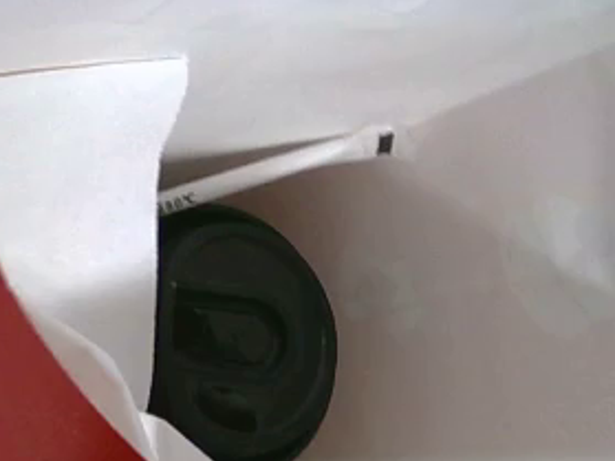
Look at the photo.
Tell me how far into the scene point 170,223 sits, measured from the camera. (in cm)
26.0 cm
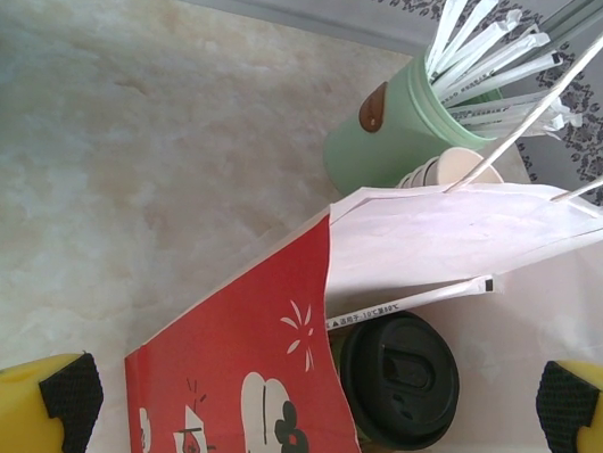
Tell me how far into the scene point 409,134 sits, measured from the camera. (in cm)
39.4 cm
